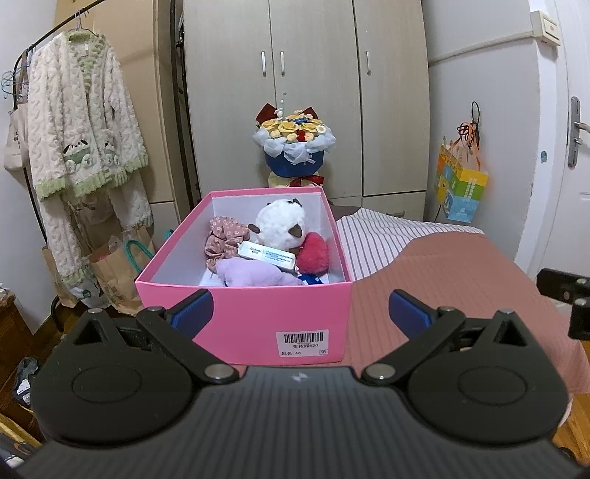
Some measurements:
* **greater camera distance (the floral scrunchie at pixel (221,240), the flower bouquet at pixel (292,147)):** The flower bouquet.
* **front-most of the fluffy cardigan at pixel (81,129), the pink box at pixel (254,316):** The pink box.
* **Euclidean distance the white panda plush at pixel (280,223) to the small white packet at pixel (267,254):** 4.6 centimetres.
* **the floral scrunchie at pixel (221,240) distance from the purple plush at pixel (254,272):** 14.2 centimetres.
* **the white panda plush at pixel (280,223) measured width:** 7.1 centimetres.
